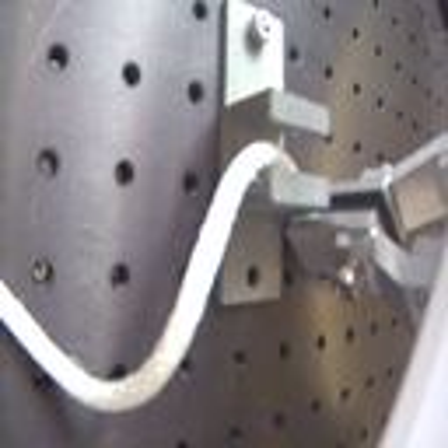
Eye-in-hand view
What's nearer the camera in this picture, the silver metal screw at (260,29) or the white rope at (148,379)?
white rope

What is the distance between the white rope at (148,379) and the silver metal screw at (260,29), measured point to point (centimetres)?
10.3

